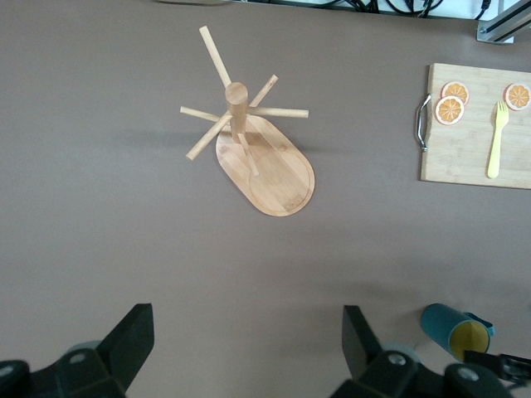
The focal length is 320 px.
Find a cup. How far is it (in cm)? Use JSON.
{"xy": [460, 332], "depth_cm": 58.7}
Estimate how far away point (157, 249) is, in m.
0.623
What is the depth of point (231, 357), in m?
0.644
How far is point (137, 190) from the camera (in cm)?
61.5
